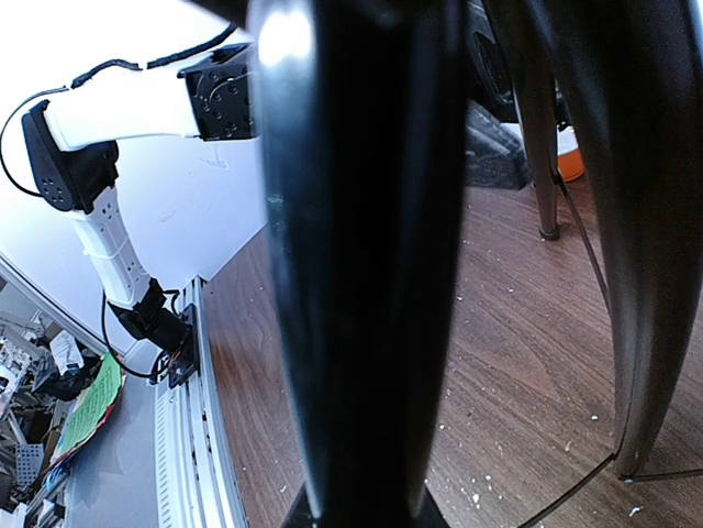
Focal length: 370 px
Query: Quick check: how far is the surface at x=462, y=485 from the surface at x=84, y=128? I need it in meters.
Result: approximately 0.413 m
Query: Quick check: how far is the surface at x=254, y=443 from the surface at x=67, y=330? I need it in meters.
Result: approximately 0.652 m
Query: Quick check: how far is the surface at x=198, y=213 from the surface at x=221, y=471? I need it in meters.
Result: approximately 0.541 m
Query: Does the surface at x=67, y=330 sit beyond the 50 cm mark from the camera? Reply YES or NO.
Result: YES
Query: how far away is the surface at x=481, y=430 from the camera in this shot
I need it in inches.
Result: approximately 9.0 in
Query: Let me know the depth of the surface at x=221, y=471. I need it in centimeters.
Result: approximately 34.2 cm
